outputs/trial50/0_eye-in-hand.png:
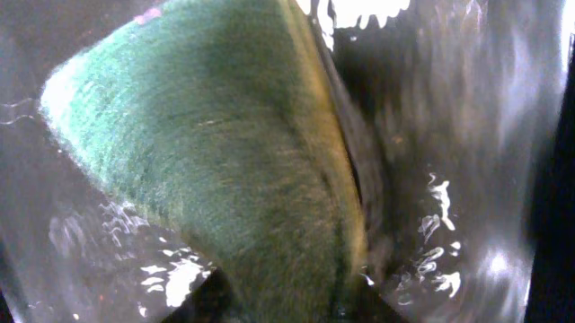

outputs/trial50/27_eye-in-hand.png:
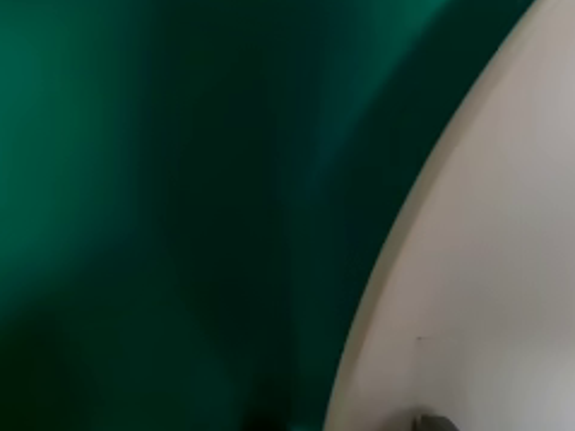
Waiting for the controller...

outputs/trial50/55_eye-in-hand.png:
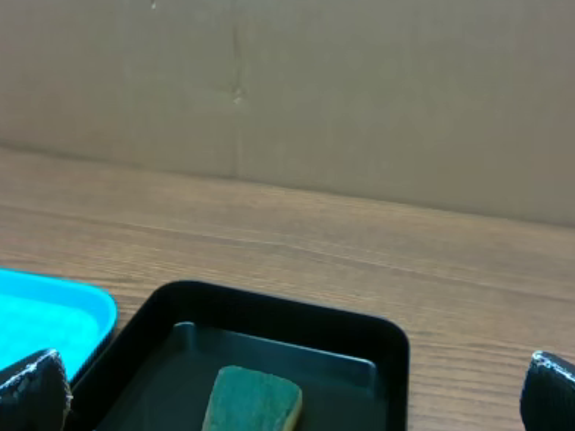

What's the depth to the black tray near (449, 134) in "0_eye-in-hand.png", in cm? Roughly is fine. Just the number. 8
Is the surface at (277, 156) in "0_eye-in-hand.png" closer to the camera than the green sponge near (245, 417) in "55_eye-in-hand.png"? Yes
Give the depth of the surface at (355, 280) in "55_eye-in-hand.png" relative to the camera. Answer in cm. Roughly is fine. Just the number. 46
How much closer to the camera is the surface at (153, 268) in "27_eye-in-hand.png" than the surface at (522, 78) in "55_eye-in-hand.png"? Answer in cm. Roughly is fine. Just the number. 44
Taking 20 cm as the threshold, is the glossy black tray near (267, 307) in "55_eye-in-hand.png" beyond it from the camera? Yes
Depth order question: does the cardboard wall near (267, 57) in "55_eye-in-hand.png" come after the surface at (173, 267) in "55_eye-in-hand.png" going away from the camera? Yes
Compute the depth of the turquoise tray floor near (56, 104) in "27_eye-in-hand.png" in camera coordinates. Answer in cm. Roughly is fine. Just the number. 9
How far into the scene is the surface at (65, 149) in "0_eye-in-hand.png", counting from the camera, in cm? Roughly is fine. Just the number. 9
